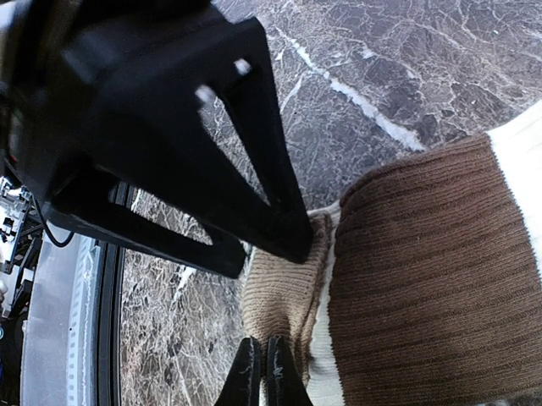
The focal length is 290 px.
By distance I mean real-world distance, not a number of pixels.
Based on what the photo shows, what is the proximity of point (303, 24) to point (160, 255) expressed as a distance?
0.603ft

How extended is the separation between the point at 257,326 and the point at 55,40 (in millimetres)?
98

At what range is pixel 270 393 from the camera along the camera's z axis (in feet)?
0.219

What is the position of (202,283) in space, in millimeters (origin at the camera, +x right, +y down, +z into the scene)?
(-30, 41, 141)

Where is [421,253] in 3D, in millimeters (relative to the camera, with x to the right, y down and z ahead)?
(47, 15, 76)

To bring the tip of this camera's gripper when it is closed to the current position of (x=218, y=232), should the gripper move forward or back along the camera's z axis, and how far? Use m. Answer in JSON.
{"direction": "forward", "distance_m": 0.022}

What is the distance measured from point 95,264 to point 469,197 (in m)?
0.288

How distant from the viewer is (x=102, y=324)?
0.199 metres

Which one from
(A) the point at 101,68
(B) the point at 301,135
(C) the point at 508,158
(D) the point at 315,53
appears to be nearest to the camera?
(A) the point at 101,68

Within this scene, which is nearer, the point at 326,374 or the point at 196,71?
the point at 196,71

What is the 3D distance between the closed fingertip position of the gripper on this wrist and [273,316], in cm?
1.4

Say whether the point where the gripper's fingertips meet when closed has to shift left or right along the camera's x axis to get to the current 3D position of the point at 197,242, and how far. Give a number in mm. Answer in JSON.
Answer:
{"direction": "left", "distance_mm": 25}

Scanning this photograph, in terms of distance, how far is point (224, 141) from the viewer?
18.0 centimetres

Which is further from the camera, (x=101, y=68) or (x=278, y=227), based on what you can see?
(x=278, y=227)

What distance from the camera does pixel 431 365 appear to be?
0.203 ft

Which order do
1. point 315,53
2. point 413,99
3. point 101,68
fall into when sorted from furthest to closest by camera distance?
point 315,53 > point 413,99 > point 101,68

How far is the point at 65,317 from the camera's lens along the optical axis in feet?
0.851

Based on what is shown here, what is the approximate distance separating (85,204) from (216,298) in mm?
76

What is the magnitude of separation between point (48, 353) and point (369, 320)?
405mm

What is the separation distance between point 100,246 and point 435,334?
0.941ft

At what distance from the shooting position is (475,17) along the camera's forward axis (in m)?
0.093

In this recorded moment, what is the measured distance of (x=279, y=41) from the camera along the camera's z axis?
19.3 cm

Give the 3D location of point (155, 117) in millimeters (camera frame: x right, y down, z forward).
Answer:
(-18, -15, 45)

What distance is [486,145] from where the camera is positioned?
0.239 ft

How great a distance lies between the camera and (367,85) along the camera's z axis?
0.123m

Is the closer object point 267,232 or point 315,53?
point 267,232

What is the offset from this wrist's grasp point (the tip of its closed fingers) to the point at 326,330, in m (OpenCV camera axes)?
(0.020, -0.011, -0.007)
